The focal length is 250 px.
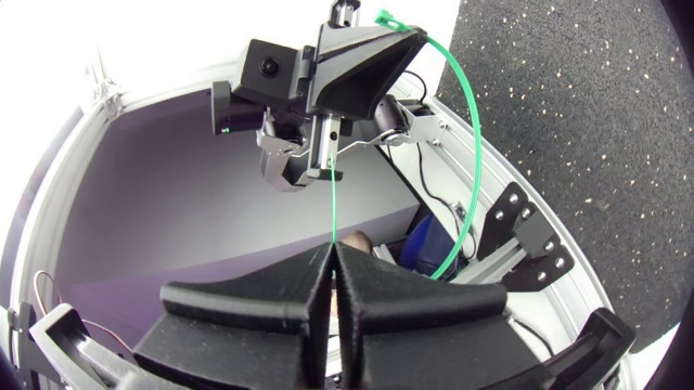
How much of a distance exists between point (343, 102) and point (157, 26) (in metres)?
0.635

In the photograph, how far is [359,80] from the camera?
0.156 m

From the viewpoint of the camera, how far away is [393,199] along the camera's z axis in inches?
65.88

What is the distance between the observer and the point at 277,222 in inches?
55.11

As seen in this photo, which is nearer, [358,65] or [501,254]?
[358,65]

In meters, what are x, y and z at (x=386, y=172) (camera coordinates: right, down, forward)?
(0.365, -0.074, 1.789)

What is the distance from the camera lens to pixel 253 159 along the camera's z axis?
1.636 metres

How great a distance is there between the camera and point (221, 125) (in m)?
0.201

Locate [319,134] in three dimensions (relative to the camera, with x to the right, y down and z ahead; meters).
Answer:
(-0.013, -0.036, 0.183)

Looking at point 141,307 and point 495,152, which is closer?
point 495,152

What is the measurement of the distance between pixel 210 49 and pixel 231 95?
1.669 ft

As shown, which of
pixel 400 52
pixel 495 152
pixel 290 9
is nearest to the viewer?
pixel 400 52

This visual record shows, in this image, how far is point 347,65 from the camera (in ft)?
0.435

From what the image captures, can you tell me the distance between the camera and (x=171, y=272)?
1.105 meters

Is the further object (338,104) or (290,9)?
(290,9)

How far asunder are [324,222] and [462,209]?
1088 mm

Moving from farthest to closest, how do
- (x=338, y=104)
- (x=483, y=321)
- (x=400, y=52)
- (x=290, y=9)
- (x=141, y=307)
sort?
(x=141, y=307) → (x=290, y=9) → (x=338, y=104) → (x=400, y=52) → (x=483, y=321)

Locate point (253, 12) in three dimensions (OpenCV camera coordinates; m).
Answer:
(-0.221, -0.451, 0.510)

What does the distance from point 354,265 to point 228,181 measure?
1587 mm

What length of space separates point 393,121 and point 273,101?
0.799 ft

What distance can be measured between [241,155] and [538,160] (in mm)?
1685

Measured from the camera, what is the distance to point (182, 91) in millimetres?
533

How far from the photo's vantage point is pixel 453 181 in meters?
0.452
